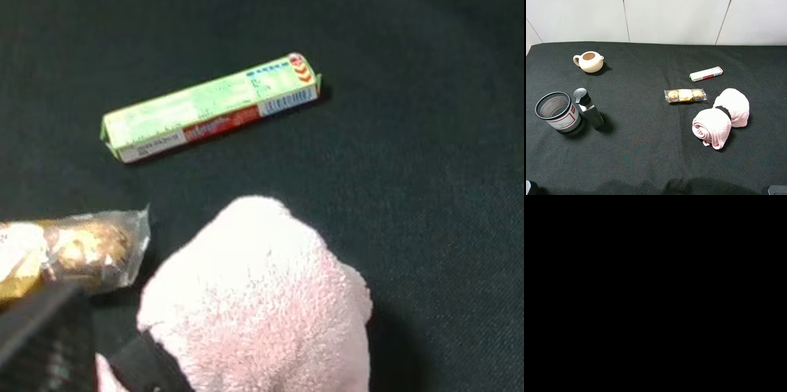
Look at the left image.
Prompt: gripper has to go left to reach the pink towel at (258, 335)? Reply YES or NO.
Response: YES

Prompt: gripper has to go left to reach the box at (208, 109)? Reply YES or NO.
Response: YES

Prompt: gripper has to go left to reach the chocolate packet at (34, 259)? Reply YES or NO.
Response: YES

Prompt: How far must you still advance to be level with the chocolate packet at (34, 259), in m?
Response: 0.275 metres

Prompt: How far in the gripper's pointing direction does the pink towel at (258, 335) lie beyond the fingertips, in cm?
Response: 19.0 centimetres

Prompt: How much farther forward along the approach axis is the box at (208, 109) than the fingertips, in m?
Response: 0.380 metres

